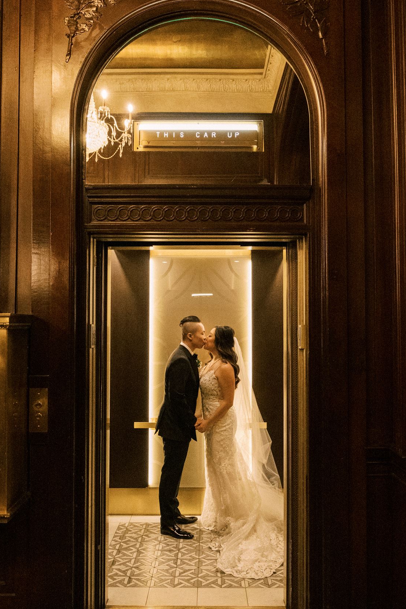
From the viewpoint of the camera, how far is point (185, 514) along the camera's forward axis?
4.83 meters

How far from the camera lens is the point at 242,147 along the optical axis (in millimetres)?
3059

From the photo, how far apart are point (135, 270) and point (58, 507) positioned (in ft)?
8.92

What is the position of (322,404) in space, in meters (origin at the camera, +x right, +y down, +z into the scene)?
(0.68, 0.57, 2.70)

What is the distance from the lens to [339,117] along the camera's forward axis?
276 cm

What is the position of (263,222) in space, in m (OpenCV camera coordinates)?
(0.35, -0.48, 2.81)

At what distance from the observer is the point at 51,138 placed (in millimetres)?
2780

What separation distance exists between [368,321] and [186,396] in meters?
2.08

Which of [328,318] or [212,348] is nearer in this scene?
[328,318]

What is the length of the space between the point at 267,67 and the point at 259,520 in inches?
137

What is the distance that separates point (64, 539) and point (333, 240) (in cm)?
224

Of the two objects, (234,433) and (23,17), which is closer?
(23,17)

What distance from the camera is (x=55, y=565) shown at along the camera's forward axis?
2.61 metres

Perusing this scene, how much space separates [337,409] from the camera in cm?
266

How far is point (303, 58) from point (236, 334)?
9.30 ft

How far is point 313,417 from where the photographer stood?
274 cm

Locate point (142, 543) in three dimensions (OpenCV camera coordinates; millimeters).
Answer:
(-521, 2077, 4114)

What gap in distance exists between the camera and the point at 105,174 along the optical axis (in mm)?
3111

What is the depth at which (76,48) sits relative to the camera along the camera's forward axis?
2821mm

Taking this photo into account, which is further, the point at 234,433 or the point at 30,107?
the point at 234,433

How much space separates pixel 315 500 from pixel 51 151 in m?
2.49
